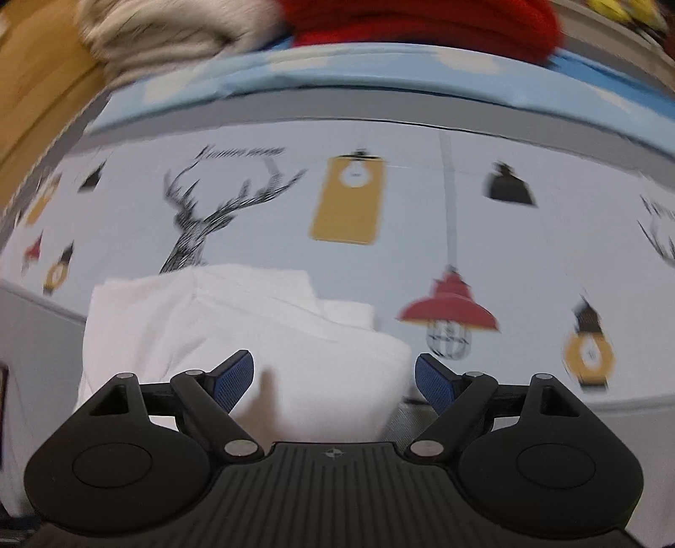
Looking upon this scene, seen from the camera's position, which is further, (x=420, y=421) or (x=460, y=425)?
(x=420, y=421)

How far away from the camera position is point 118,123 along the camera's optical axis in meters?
0.51

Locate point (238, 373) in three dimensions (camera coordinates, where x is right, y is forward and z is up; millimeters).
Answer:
(-38, 117, -36)

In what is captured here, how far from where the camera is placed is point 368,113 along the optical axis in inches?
15.23

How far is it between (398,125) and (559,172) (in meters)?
0.22

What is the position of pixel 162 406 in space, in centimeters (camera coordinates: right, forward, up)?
(-5.5, 8.4, -4.0)

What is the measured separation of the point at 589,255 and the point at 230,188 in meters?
0.40

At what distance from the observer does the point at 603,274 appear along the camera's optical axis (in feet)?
0.77

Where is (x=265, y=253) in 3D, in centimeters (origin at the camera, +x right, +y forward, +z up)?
(-6.5, 28.8, 2.6)

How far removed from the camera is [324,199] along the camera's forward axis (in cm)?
31.3

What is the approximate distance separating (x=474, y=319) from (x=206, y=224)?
0.28m

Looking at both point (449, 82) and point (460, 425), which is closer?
point (460, 425)

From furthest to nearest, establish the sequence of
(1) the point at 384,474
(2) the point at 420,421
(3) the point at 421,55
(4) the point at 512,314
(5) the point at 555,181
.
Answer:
(3) the point at 421,55 > (5) the point at 555,181 > (4) the point at 512,314 > (2) the point at 420,421 > (1) the point at 384,474

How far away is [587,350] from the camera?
20.5 cm

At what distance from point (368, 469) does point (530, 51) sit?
0.75m

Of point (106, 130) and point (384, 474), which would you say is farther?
point (106, 130)

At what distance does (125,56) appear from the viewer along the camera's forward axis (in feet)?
1.80

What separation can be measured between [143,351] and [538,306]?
32.5 centimetres

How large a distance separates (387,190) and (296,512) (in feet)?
1.00

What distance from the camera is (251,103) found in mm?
440

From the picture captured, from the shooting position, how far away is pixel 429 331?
23.5cm

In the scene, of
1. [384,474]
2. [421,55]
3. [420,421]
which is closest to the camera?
[384,474]

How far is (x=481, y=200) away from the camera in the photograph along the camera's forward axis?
293mm
